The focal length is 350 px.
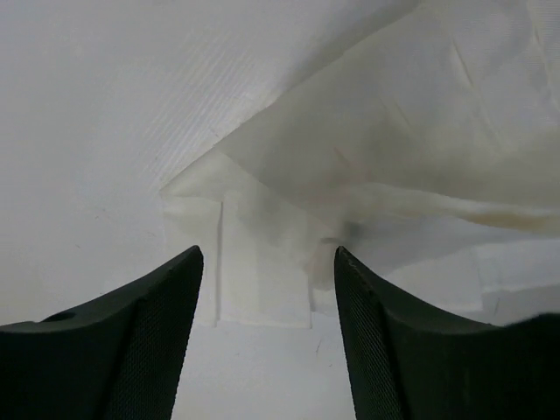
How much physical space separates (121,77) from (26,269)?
0.181m

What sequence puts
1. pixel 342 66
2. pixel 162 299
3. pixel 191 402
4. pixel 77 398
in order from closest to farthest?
pixel 77 398 < pixel 162 299 < pixel 342 66 < pixel 191 402

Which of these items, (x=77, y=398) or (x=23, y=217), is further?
(x=23, y=217)

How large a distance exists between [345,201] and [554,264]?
160mm

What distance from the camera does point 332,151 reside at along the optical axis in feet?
0.767

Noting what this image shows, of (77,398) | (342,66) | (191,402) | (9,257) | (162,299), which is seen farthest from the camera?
(191,402)

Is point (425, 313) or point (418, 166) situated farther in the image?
point (418, 166)

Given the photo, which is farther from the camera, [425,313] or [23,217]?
[23,217]

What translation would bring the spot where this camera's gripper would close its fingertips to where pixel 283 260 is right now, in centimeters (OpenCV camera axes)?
(0.8, 1.9, 11.3)

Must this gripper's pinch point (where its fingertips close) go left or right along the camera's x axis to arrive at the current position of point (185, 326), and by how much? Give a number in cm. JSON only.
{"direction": "left", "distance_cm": 2.8}

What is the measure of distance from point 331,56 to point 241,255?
153 mm

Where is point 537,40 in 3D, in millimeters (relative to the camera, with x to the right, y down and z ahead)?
(153, -102, 202)

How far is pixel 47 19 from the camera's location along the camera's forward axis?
22.4cm

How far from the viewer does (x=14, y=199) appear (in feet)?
0.870

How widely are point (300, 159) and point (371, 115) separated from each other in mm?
55

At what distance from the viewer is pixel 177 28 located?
219 millimetres

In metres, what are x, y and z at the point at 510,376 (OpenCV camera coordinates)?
(0.026, 0.019, 0.039)

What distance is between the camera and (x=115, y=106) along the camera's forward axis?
0.237 m

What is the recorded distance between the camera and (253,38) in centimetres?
21.6

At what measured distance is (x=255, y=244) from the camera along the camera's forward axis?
10.25 inches

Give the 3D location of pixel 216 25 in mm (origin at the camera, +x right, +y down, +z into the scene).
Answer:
(-40, -119, 216)

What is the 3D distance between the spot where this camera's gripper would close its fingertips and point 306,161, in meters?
0.106

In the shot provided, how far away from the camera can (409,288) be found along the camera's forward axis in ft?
0.857

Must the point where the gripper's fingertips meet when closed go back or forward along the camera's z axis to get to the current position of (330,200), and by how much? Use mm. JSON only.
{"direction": "forward", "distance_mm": 96}

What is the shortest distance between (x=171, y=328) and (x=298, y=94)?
17.0 cm

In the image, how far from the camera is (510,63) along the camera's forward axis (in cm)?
20.7

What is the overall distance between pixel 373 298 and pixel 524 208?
0.208m
